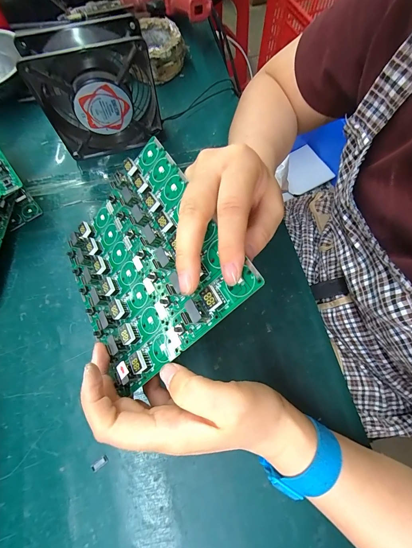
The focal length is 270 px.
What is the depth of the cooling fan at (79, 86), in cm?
30.2
